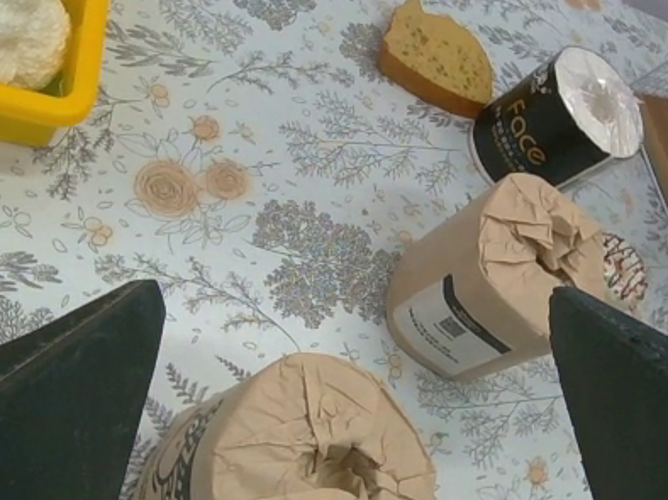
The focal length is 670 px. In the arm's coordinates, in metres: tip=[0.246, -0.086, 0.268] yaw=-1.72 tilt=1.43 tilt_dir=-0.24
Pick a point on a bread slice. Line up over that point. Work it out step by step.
Bread slice: at (431, 56)
Spot straight below the gripper: (96, 465)
Offset right in the picture: about 0.197 m
Offset up in the picture: about 0.341 m
Picture right, in the arm's axes = (cos(yaw), sin(yaw)) = (cos(-1.72), sin(-1.72)) = (-0.149, -0.989)
Picture up, in the arm's axes = (-sin(yaw), cos(yaw)) = (0.989, -0.149)
Move = offset right * picture right + offset up * picture up = 0.197 * (-0.149, -0.989) + 0.341 * (0.989, -0.149) = (0.308, -0.246) m
Goal = tip + move = (0.246, -0.086) + (0.308, -0.246) = (0.554, -0.332) m
Length of the move = sqrt(0.308^2 + (-0.246)^2) = 0.394 m
Lined up already (within 0.02 m)? 0.394 >= 0.02, so no
